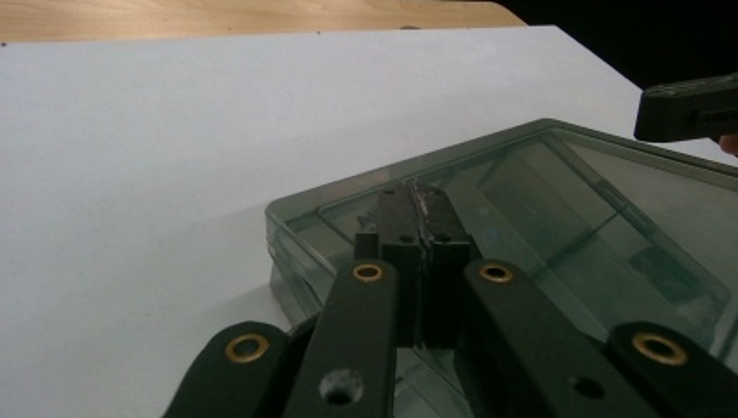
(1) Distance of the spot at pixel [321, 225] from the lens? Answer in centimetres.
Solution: 13.0cm or so.
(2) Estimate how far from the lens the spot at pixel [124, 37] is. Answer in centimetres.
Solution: I'd say 27.1cm.
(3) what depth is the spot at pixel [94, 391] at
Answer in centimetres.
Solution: 12.5cm or so.
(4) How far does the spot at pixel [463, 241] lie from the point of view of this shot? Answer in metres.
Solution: Maybe 0.081m.
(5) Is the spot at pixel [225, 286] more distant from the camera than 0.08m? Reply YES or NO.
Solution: YES
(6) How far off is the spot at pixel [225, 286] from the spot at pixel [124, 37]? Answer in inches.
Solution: It comes to 8.9in.
